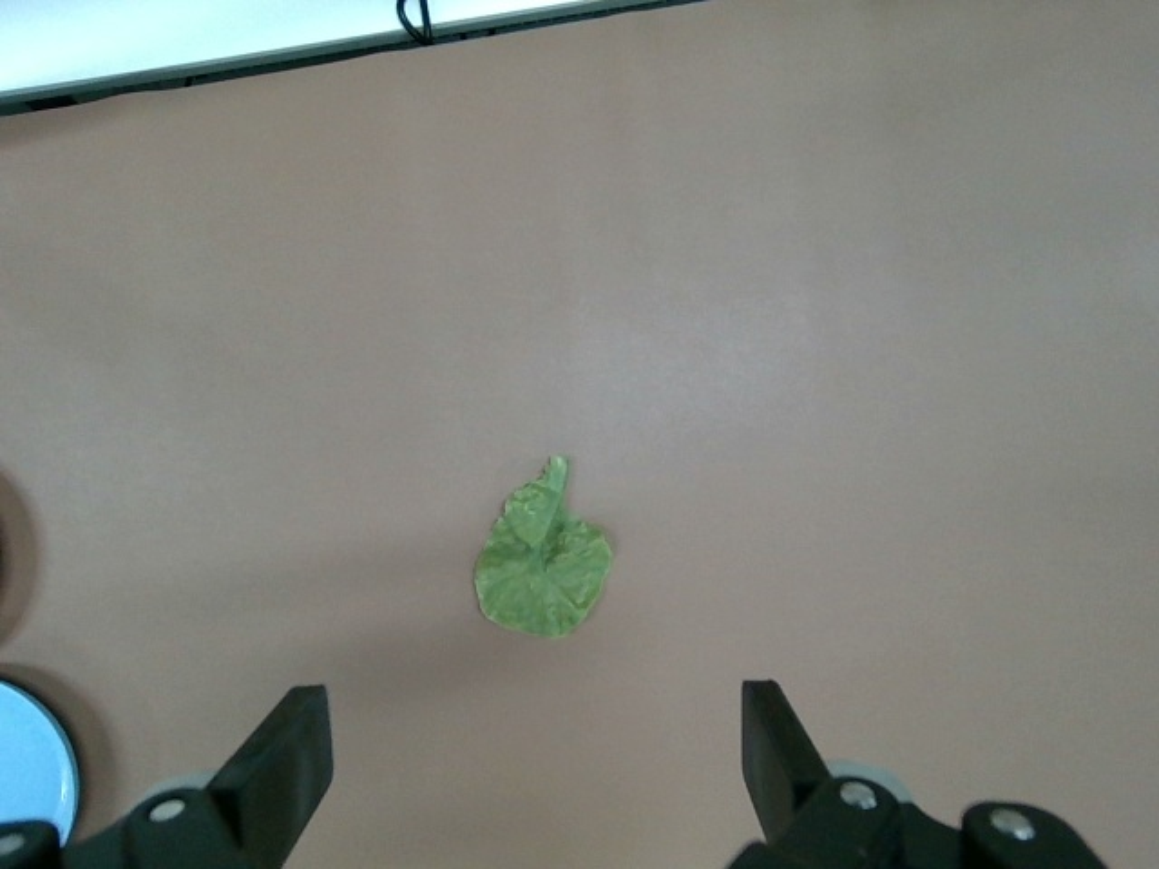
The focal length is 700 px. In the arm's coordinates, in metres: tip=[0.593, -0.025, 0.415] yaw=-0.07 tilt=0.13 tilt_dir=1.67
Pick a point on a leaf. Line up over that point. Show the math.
Leaf: at (545, 562)
Spot straight below the gripper: (577, 514)
Offset right in the picture ≈ -0.027 m
Offset up in the picture ≈ -0.041 m
Picture right, in the arm's axes = (cos(yaw), sin(yaw)) = (cos(-0.07), sin(-0.07)) = (0.998, -0.070)
Picture up, in the arm's axes = (-sin(yaw), cos(yaw)) = (0.070, 0.998)
Move = offset right × picture right + offset up × picture up = -0.027 × (0.998, -0.070) + (-0.041) × (0.070, 0.998) = (-0.030, -0.039) m
Goal = tip + move = (0.593, -0.025) + (-0.030, -0.039) = (0.563, -0.064) m
Distance to move = √((-0.030)² + (-0.039)²) = 0.049 m
Already lined up (within 0.02 m)? 0.049 ≥ 0.02, so no
